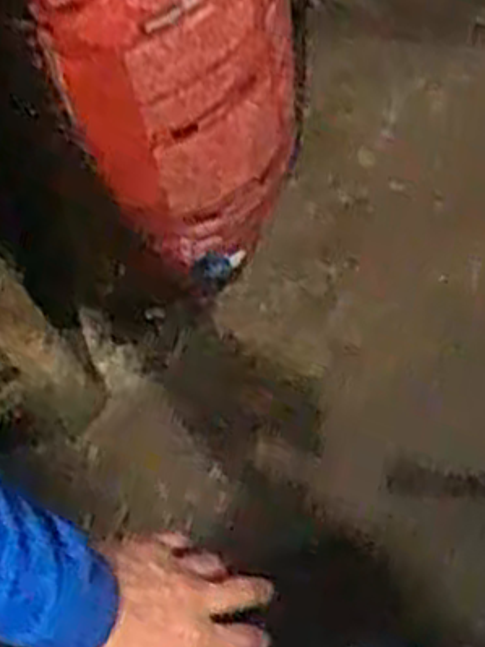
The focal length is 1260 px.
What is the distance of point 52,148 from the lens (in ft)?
5.282

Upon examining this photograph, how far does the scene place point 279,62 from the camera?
1510 mm

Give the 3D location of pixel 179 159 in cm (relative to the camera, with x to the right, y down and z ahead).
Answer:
(-6.8, -17.8, 141.9)

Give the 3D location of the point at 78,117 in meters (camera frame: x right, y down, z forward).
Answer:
(-0.166, -0.208, 1.330)

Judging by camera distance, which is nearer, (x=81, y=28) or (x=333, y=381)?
(x=81, y=28)

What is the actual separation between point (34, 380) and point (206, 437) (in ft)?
0.852

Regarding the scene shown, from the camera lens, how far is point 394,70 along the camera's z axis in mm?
1841

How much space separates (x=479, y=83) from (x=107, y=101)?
0.686 m

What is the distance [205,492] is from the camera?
1562 millimetres

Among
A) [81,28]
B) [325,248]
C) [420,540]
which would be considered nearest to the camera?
[81,28]

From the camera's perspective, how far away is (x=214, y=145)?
4.703ft

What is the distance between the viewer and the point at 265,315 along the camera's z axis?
1.669 metres

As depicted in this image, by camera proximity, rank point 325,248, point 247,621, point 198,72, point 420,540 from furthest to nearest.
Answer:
point 325,248 → point 420,540 → point 198,72 → point 247,621

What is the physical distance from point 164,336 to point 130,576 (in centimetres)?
90.2

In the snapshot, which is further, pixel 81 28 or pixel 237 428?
pixel 237 428

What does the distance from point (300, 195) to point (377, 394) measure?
0.953 feet

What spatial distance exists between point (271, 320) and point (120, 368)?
207 mm

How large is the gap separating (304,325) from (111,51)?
535mm

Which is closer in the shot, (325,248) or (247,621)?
(247,621)

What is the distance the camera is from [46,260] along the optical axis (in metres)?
1.691

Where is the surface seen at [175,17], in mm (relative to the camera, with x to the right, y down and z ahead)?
(-65, -304, 1308)

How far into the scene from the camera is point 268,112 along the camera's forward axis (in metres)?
1.482

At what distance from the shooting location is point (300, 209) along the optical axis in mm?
1714
